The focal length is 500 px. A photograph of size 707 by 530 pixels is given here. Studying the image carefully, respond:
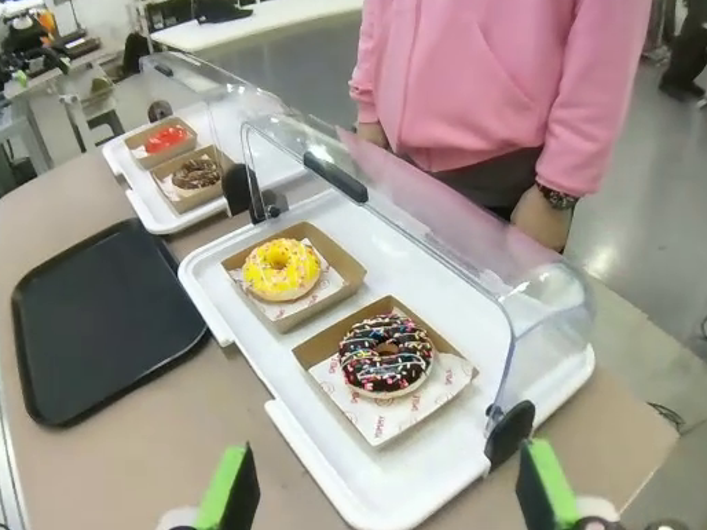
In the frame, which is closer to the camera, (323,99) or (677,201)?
(677,201)

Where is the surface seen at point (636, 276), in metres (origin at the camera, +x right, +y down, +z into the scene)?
(1.118, 0.028, 1.745)

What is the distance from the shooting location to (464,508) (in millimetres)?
386

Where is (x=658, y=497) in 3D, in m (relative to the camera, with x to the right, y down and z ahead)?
(0.814, 0.608, 1.040)

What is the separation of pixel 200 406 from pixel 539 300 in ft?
1.171

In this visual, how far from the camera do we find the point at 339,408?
465 mm

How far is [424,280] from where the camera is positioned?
23.79 inches

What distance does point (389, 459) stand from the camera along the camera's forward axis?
427mm

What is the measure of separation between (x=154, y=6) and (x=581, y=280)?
446.8 cm

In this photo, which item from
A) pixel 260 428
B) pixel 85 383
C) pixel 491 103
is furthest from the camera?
pixel 491 103

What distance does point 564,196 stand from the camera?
65.7 centimetres

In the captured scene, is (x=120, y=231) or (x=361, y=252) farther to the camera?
(x=120, y=231)

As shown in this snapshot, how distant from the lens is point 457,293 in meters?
0.583

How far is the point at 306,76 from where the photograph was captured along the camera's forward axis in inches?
138.65

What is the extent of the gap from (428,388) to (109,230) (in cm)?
58.2

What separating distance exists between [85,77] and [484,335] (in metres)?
3.199

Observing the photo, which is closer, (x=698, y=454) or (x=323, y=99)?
(x=698, y=454)

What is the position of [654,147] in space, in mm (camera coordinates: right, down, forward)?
(1768, -725, 2512)

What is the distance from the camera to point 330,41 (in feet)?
13.880

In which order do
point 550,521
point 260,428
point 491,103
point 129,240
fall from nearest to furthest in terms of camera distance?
point 550,521 → point 260,428 → point 491,103 → point 129,240

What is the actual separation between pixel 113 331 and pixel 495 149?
59.0cm

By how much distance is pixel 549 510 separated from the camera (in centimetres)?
9.6

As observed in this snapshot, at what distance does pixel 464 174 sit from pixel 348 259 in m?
0.282
